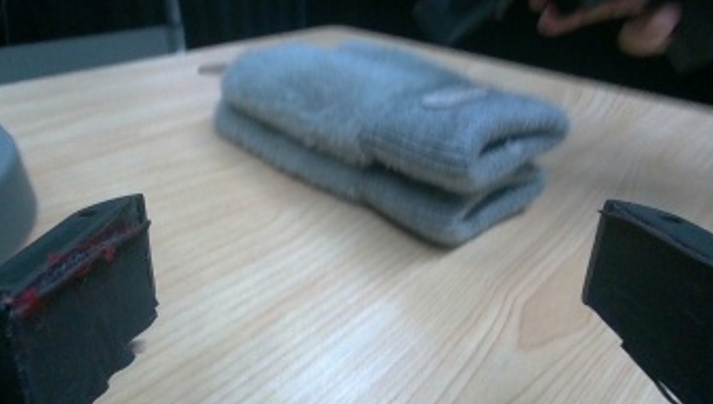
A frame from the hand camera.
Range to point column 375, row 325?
178 millimetres
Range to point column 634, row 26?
238 millimetres
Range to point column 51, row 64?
1357 millimetres
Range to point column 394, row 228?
235 millimetres
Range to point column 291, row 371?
156 millimetres
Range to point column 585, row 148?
334 millimetres
